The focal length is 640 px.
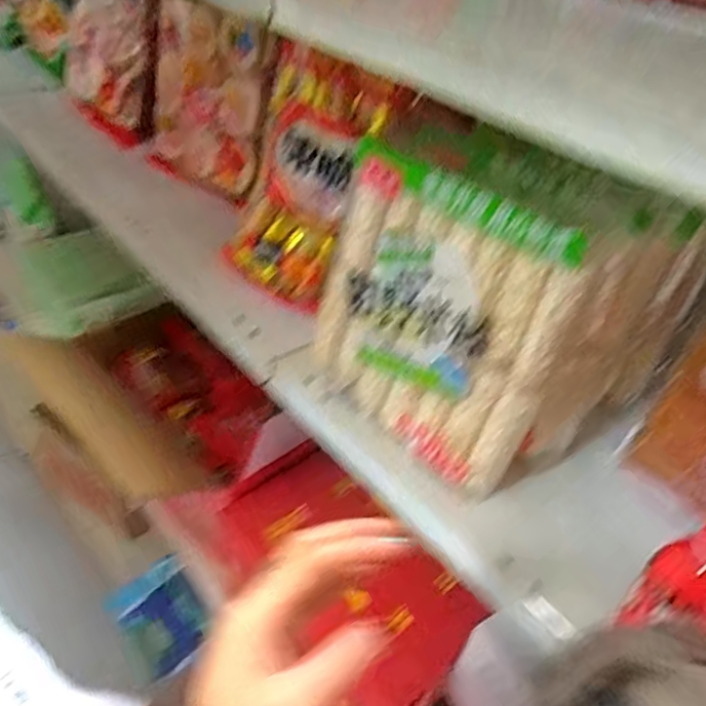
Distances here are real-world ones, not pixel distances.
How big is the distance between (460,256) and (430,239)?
2.8cm

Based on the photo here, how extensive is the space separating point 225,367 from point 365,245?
0.612m

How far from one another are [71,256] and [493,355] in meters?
1.300

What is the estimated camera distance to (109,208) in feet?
4.735

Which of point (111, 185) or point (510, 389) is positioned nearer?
point (510, 389)

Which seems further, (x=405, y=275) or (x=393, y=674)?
(x=393, y=674)

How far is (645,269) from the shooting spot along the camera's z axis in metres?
0.495

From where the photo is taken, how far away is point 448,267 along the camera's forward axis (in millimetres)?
505

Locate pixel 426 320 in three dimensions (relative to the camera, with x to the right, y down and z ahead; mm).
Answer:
(61, -27, 528)

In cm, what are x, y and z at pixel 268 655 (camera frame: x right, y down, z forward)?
(-3.7, 13.2, 27.8)

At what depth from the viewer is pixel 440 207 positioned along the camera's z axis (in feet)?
1.607

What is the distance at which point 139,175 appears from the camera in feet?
4.244

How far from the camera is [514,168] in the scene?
502 millimetres

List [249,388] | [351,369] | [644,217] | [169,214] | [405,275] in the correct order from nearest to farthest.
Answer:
[644,217]
[405,275]
[351,369]
[249,388]
[169,214]

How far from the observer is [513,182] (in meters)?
0.502

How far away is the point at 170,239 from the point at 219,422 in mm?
657

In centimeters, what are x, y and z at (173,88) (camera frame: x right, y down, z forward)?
(-25.9, -38.2, 92.1)

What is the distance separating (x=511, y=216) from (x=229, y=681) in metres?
0.339

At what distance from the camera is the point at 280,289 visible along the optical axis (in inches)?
28.60

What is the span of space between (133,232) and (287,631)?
53.66 inches

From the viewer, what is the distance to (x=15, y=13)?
1.321m

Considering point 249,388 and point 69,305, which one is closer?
point 249,388

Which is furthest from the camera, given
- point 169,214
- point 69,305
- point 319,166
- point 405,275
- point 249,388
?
point 169,214
